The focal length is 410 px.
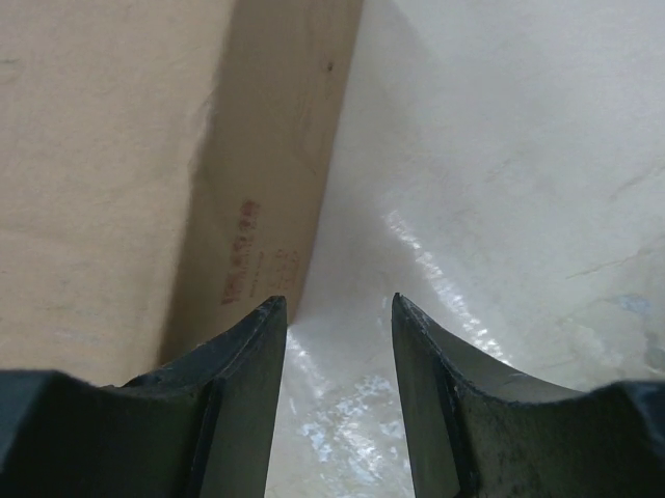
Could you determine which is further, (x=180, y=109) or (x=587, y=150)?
(x=587, y=150)

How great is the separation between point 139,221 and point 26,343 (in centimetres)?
4.3

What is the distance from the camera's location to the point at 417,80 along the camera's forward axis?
28.2 centimetres

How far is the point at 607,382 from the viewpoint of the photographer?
0.264 metres

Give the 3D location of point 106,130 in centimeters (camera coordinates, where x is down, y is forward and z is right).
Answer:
(-3.1, 10.0, -5.8)

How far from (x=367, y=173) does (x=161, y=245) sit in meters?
0.205

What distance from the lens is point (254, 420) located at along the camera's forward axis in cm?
9.5

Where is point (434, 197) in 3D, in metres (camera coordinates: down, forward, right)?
(-0.040, 0.279, 0.064)

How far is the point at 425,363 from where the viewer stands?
0.310 ft

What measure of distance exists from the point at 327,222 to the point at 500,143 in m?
0.129

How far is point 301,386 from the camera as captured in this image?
0.948 feet

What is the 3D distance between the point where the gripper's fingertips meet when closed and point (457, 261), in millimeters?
152

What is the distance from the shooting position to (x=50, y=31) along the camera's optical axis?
106mm

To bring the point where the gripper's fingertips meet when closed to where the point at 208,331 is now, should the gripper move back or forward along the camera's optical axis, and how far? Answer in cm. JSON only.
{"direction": "back", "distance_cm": 2.8}

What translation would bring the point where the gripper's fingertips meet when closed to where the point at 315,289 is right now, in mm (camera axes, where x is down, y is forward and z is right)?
(7, 140, -17)

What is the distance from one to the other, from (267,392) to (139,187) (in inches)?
2.47

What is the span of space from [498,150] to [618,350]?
0.501ft

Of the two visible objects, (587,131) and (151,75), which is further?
(587,131)

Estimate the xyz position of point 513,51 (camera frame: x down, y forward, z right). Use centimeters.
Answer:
(-13.8, 27.4, 11.7)

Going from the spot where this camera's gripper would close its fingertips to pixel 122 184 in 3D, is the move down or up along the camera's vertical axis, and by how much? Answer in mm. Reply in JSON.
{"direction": "up", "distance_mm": 35}

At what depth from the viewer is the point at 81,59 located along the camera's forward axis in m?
0.102

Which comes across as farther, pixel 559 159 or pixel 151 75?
pixel 559 159

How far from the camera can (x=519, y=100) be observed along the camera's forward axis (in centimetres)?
27.3

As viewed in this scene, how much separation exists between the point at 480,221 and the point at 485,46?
0.120 meters

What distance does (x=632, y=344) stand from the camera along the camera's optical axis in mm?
263
